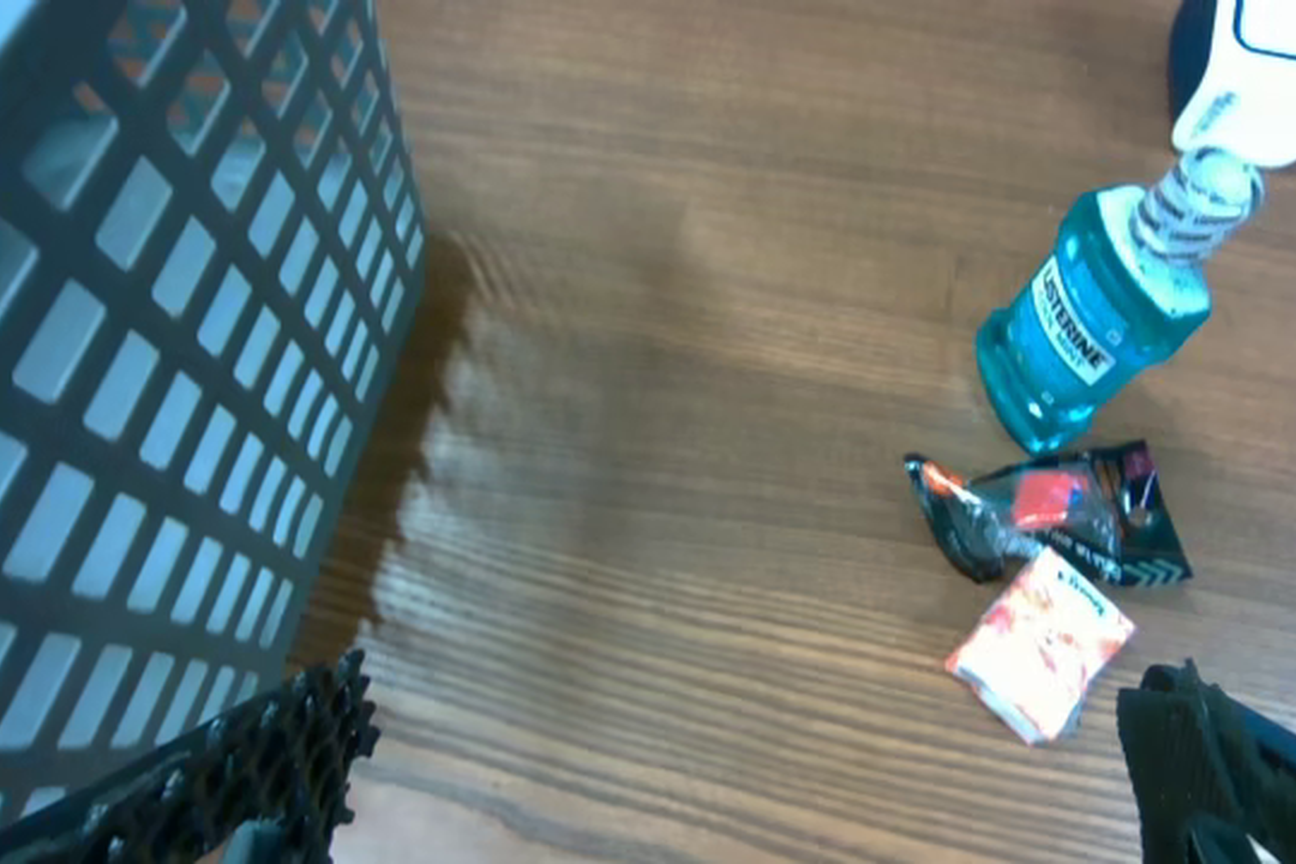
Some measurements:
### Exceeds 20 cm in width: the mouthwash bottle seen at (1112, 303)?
no

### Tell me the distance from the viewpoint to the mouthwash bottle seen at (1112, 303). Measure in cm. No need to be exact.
32 cm

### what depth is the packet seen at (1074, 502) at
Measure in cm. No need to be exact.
38 cm

